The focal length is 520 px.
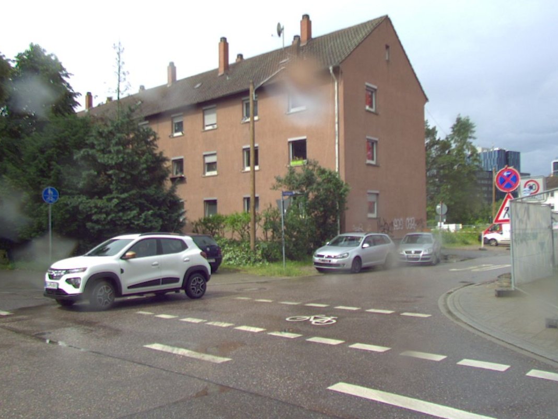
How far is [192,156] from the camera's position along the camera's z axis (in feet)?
107

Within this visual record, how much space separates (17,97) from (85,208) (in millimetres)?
12514

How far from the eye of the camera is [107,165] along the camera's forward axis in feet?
73.1

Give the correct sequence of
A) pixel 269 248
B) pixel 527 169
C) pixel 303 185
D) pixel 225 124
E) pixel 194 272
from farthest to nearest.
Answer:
pixel 225 124
pixel 303 185
pixel 269 248
pixel 527 169
pixel 194 272

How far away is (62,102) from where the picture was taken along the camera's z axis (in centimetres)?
3177

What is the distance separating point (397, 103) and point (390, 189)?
195 inches

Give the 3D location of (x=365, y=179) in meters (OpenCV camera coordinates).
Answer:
(4.44, -1.49, 26.94)

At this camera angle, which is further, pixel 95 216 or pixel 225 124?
pixel 225 124

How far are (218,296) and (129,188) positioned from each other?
39.7 feet

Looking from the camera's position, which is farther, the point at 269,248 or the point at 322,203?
the point at 322,203

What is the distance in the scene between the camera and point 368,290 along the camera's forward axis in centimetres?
1261

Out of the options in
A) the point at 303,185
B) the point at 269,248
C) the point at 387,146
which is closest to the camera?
the point at 269,248

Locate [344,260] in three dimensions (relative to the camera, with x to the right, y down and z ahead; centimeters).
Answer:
(237, 178, 1896)

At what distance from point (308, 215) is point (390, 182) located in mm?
8322

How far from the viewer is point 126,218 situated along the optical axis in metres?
21.7

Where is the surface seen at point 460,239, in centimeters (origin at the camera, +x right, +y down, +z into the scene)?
(1597, 255, 4645)

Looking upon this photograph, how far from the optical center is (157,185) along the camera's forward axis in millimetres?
23710

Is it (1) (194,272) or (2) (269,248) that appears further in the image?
(2) (269,248)

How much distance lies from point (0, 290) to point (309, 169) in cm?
1314

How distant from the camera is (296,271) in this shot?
61.6 feet

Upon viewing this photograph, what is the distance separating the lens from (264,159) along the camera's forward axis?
1134 inches

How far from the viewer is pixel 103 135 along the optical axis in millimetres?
22555

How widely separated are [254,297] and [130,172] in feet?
41.4
